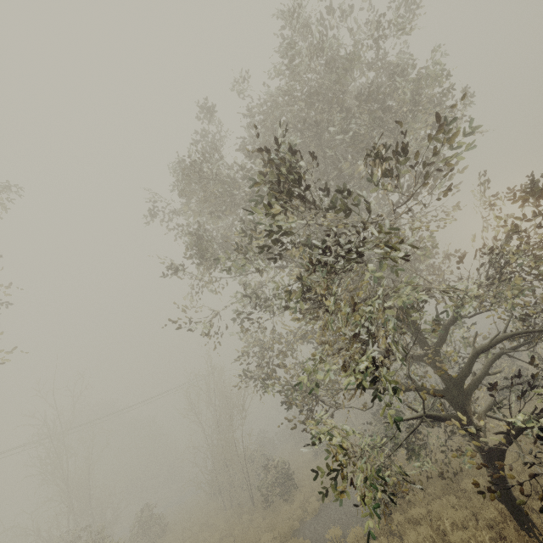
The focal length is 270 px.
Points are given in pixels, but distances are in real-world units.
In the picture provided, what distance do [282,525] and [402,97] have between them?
1878cm

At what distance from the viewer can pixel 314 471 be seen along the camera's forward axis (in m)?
5.54

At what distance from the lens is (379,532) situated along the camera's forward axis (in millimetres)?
9750

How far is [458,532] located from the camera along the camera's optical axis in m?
7.46

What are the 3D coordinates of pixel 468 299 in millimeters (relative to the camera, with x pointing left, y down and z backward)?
(-4677, 674, -6438)

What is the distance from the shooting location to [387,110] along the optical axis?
7.89m

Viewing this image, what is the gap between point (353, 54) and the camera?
23.3ft

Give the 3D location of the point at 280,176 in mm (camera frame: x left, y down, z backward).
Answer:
(-125, -1342, -3816)

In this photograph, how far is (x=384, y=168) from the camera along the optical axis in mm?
4211

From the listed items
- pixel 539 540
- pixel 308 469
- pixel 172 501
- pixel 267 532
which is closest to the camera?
pixel 539 540

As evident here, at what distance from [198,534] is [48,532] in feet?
47.1

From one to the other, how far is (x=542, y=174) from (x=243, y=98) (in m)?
8.60

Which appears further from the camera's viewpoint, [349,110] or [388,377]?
[349,110]

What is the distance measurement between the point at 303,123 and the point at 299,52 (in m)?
1.73

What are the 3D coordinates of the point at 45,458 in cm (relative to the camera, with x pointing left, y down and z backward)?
(1845, 1527, -2216)

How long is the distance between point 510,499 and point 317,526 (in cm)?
970

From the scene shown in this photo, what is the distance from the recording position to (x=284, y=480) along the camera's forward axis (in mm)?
16656

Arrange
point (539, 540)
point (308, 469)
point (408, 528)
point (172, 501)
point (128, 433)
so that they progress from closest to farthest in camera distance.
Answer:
point (539, 540), point (408, 528), point (308, 469), point (172, 501), point (128, 433)

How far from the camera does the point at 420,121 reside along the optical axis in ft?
23.6

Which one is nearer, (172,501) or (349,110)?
(349,110)

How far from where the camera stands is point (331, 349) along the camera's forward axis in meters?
5.04

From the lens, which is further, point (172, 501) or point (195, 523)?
point (172, 501)
